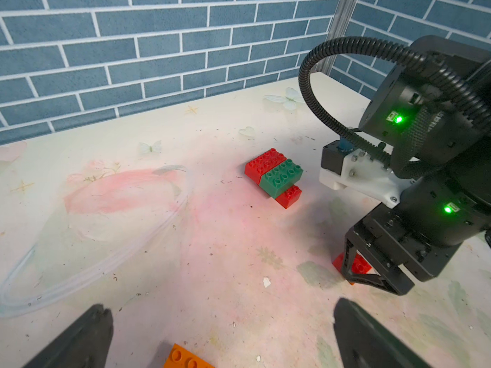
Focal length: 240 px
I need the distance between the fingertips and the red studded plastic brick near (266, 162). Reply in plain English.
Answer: Distance is 287 millimetres.
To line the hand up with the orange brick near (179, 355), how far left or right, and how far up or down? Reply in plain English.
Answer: Just 39 millimetres to the left and 148 millimetres down.
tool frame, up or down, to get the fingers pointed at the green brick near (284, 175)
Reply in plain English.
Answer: In gripper coordinates, the vertical direction toward the green brick near (284, 175) is down.
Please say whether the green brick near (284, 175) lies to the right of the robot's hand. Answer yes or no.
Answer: Yes
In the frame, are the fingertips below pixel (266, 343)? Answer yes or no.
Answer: No.
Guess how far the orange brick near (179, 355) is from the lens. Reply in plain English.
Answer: Close to 215 millimetres.
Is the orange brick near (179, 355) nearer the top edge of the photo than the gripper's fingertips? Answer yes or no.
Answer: No.
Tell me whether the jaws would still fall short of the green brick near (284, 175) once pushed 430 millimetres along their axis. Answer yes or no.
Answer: No
